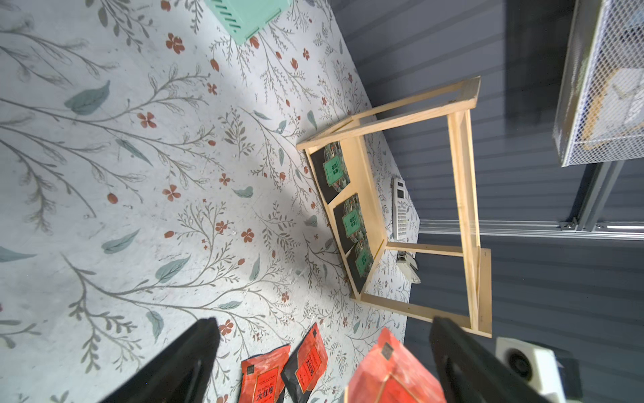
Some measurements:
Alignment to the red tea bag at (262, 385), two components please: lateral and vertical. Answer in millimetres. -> Needs 73 mm left and 229 mm down to point at the red tea bag at (262, 385).
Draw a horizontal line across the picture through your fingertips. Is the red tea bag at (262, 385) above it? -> No.
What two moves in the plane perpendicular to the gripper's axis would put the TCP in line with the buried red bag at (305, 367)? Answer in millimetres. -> The alignment correction needed for the buried red bag at (305, 367) in the gripper's frame is 24 mm left and 275 mm down.
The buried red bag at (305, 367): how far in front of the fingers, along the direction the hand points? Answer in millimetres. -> Looks like 136 mm.
